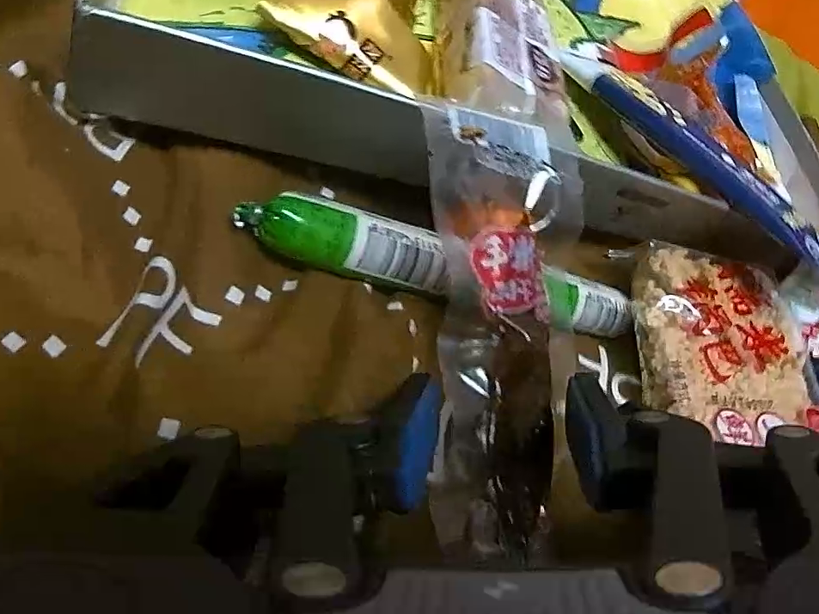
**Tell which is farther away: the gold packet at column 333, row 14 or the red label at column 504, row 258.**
The gold packet

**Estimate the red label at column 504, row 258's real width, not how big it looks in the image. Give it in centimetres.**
1.6 centimetres

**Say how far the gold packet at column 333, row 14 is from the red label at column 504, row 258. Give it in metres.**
0.104 metres

